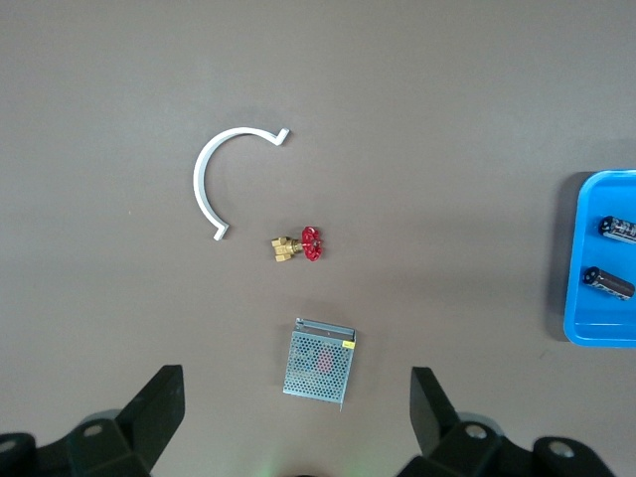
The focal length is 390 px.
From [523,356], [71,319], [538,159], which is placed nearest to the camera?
[538,159]

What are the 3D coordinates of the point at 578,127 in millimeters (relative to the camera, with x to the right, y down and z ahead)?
(372, -166, 550)

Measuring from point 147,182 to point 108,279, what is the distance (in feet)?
0.596

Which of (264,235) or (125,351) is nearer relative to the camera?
(264,235)

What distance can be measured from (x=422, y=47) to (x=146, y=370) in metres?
0.687

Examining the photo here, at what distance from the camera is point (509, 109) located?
55.2 cm

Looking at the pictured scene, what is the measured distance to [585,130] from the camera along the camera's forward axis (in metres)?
0.550

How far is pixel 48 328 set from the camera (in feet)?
2.193

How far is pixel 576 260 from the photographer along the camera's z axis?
55.2 centimetres

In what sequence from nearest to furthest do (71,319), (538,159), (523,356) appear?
(538,159) → (523,356) → (71,319)

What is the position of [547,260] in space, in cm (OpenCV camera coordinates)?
(34.8, 2.8, 59.0)

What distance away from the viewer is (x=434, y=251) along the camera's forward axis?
1.964 ft

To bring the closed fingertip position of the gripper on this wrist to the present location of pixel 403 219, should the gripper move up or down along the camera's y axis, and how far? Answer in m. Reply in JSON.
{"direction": "up", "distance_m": 0.099}

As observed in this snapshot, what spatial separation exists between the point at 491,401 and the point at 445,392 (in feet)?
0.256

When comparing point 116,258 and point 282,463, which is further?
point 282,463

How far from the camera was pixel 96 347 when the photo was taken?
26.36 inches

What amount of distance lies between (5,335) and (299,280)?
21.12 inches

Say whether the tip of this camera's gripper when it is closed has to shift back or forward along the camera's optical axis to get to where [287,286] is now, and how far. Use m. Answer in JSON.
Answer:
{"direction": "forward", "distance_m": 0.461}

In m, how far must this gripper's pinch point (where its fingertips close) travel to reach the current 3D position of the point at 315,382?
0.487

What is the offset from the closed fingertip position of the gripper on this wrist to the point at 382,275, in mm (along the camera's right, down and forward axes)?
(107, -10, 447)

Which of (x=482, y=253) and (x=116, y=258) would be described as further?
(x=116, y=258)

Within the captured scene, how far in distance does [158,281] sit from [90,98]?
0.996 feet

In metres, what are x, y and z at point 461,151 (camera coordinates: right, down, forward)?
(0.208, -0.135, 0.568)

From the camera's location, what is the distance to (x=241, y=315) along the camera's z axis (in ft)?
2.101

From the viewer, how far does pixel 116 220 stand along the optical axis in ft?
2.047

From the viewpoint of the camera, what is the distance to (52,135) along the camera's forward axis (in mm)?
604

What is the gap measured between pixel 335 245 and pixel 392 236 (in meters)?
0.089
